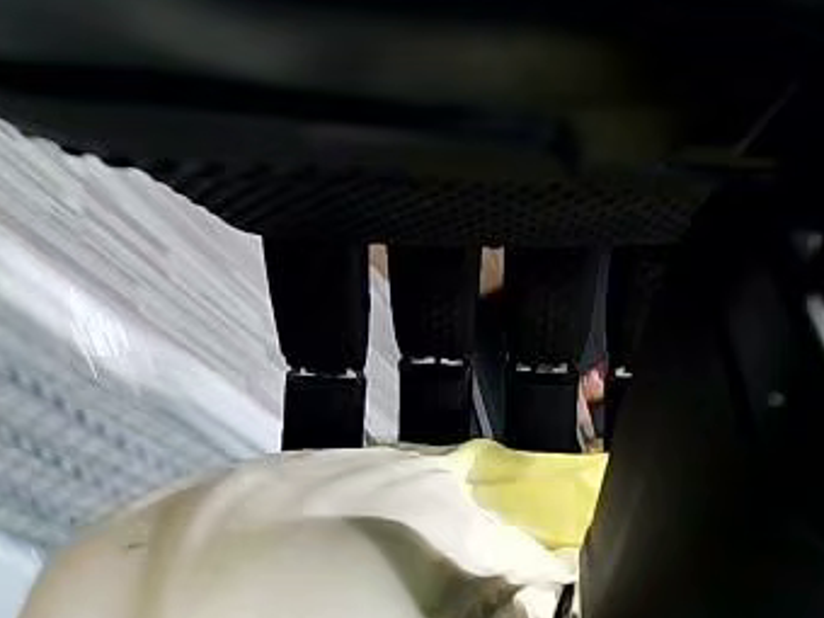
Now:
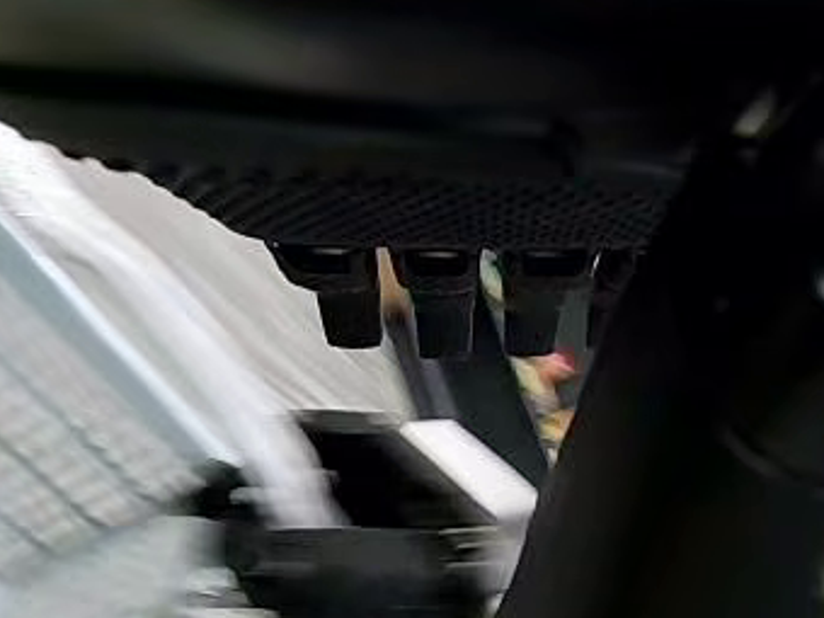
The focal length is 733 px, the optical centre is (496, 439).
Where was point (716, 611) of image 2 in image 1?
on the gripper
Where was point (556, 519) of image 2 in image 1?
on the gripper
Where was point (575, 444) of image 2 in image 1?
on the gripper
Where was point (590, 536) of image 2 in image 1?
on the gripper
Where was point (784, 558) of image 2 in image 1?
on the gripper
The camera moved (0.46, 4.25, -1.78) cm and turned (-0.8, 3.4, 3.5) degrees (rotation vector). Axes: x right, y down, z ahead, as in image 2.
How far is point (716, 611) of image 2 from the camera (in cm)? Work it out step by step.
In image 1: it moves with the camera, so can't triangulate
Depth by eye ≈ 6.3 cm
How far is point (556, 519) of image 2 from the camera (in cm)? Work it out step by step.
In image 1: it moves with the camera, so can't triangulate
Depth by eye ≈ 7.6 cm
